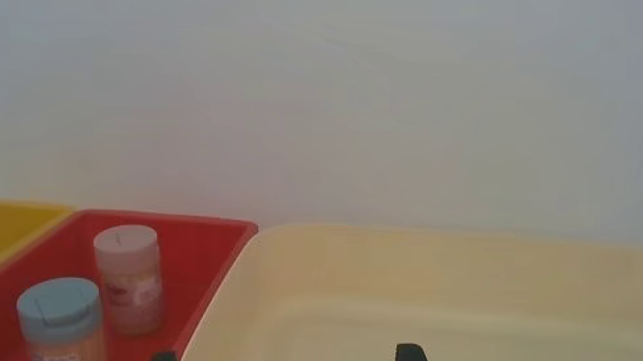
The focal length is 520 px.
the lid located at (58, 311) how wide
The lid located at (58, 311) has a width of 4.8cm.
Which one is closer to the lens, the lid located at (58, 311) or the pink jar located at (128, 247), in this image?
Of the lid located at (58, 311) and the pink jar located at (128, 247), the shallower in depth is the lid.
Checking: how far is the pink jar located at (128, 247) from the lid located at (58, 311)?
The actual distance between the pink jar located at (128, 247) and the lid located at (58, 311) is close to 9.3cm.
